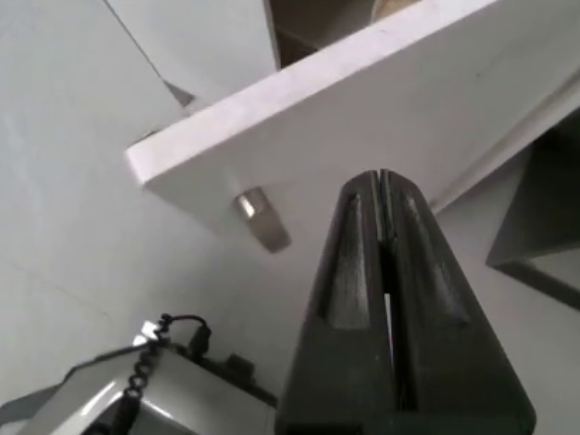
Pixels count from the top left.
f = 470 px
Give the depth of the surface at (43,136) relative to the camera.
110 centimetres
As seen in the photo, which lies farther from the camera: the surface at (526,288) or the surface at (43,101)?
the surface at (43,101)
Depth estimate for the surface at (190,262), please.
104 centimetres
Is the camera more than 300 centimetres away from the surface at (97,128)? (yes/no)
no
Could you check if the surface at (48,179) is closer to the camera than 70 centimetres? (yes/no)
no
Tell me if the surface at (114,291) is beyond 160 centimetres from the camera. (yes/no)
no
